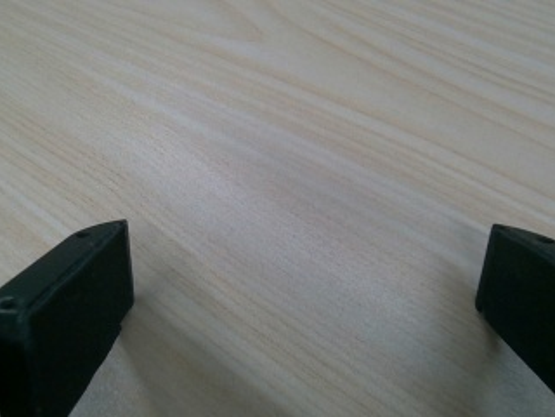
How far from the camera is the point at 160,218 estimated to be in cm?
11.1

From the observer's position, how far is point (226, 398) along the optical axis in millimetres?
90

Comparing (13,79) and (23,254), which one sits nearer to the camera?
(23,254)

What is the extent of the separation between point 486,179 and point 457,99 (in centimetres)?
3.3

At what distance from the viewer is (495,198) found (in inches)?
4.60

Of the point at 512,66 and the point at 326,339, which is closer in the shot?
the point at 326,339

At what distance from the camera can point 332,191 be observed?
11.6cm

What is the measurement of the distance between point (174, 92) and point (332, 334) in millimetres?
96

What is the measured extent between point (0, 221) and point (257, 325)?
8.2cm

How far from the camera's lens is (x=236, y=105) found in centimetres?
13.1

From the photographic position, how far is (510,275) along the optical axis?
0.254ft

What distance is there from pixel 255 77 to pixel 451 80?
7.1 centimetres

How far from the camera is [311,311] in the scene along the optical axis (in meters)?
0.10

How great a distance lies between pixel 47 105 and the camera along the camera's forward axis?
0.13 m

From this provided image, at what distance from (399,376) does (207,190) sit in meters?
0.07

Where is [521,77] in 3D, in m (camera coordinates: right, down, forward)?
(0.090, -0.048, 0.140)

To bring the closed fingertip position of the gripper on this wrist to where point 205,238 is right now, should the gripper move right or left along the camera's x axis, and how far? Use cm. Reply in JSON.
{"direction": "left", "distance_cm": 2.6}

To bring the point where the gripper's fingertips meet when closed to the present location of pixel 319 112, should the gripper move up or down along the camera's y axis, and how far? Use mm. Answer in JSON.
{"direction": "up", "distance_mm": 40}

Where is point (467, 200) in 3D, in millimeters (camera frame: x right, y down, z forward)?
(58, -2, 116)

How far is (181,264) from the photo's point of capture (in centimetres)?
10.5

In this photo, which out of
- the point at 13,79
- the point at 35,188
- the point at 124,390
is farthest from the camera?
the point at 13,79

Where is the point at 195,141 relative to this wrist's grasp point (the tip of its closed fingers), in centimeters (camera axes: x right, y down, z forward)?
(-3.3, -2.8, 1.1)

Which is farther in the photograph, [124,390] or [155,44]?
[155,44]

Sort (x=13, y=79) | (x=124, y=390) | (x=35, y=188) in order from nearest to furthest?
(x=124, y=390)
(x=35, y=188)
(x=13, y=79)

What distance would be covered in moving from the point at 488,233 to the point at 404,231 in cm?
2.5

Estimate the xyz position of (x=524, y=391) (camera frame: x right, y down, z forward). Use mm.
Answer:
(60, 45, 93)

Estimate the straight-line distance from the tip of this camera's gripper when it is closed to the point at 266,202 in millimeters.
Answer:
12
